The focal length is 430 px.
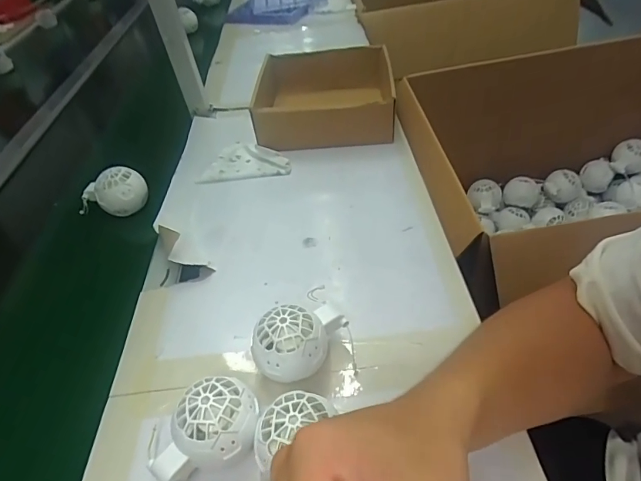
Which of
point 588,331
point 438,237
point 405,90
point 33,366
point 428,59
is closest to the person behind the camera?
point 588,331

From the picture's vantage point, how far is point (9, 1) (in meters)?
1.45

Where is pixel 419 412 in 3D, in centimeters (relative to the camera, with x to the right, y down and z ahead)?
(4.9, 8.5, 21.3)

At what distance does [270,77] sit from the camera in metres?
0.73

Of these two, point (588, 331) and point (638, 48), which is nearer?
point (588, 331)

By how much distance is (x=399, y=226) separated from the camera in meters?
0.49

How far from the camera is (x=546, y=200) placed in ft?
2.70

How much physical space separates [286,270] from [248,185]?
0.538ft

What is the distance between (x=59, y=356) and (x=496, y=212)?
828 mm

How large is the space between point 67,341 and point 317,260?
0.54 m

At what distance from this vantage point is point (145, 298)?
17.55 inches

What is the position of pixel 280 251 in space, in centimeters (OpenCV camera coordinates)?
(-4.4, 1.2, 48.0)

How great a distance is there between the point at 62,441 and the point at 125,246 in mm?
349

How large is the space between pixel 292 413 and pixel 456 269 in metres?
0.24

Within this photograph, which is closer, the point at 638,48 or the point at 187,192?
the point at 187,192

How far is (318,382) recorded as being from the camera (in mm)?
366

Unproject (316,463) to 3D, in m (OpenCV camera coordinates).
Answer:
(-0.001, 0.086, 0.167)

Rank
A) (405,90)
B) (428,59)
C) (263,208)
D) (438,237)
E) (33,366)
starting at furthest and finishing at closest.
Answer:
(428,59) → (33,366) → (405,90) → (263,208) → (438,237)

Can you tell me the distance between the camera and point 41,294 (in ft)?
2.41

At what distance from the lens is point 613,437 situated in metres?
0.45

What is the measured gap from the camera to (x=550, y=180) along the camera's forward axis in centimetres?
80.2

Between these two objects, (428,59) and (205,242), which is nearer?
(205,242)

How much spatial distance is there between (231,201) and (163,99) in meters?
0.30
